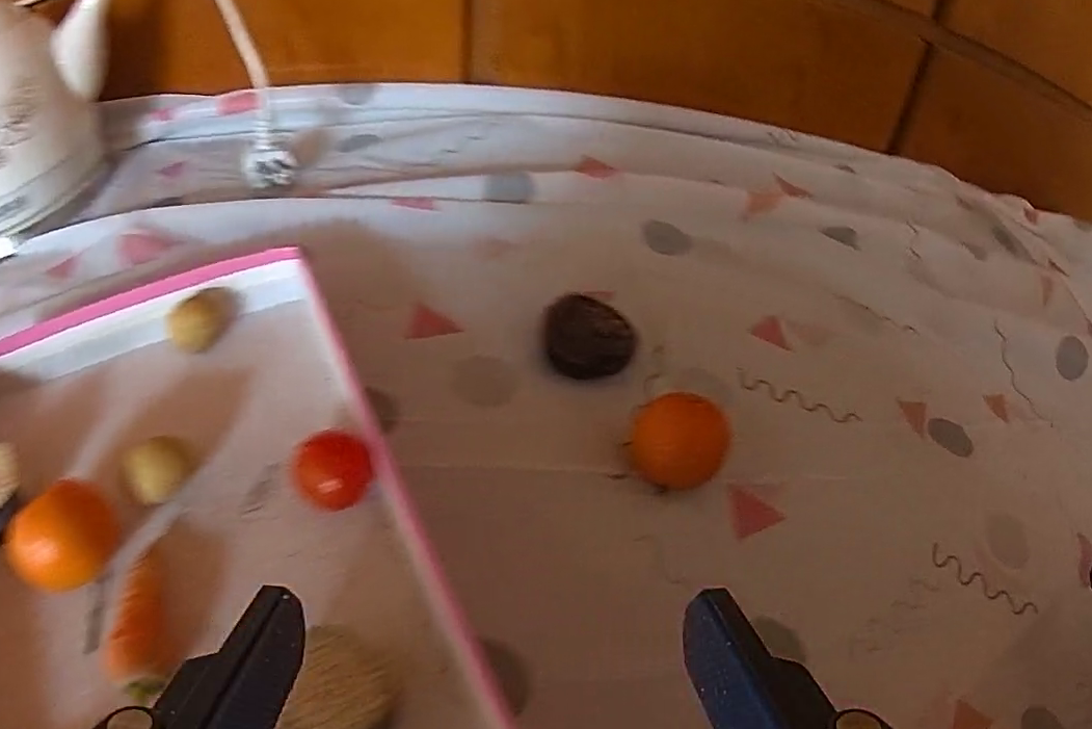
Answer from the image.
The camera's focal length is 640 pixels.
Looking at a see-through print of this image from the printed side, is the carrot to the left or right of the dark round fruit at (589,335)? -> left
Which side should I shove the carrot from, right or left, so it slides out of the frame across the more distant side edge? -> left
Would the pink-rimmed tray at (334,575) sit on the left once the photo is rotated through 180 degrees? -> no
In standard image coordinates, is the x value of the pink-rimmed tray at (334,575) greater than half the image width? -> no
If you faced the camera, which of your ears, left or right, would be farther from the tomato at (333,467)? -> left
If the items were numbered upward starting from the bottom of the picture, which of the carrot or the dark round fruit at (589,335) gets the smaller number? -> the carrot
